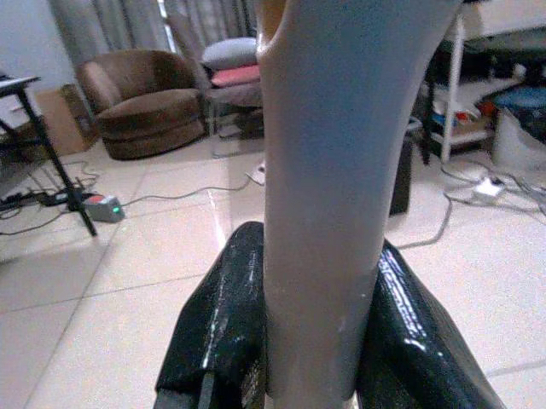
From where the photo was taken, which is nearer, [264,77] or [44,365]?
[264,77]

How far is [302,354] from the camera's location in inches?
2.52

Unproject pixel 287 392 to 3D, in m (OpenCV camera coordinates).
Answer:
(0.002, 0.038, 0.070)

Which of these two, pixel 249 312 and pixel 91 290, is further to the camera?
pixel 91 290

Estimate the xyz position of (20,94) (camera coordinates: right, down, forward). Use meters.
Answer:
(-0.809, -0.350, 1.093)

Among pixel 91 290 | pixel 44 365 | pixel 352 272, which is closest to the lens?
pixel 352 272

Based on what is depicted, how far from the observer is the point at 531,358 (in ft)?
2.433

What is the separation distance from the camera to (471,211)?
3.750 feet

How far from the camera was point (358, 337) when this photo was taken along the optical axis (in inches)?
2.53

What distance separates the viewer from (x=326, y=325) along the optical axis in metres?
0.060

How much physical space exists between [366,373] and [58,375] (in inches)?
41.38

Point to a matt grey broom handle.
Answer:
(328, 170)

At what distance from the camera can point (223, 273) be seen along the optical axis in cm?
6.4

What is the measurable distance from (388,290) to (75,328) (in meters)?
1.140

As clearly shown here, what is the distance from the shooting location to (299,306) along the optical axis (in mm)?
59

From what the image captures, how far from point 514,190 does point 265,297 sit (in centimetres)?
141.4

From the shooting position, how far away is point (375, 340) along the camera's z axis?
6.1cm
